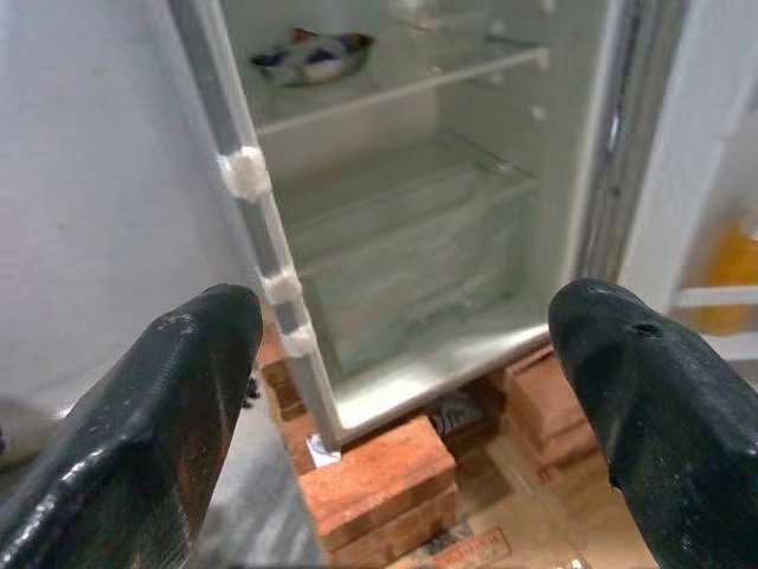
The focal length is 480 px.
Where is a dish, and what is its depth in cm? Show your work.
Position in the image: (310, 53)
Opposite edges: (250, 61), (368, 52)
Span in the image = sqrt((368 - 250)**2 + (61 - 52)**2) = 118 px
Physical span ~ 14.1 cm
Distance from the camera = focal length * physical span / span in the image = 480 * 14.1 / 118 = 57.4 cm
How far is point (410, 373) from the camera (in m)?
0.743
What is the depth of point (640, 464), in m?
0.071
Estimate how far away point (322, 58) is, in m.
0.558
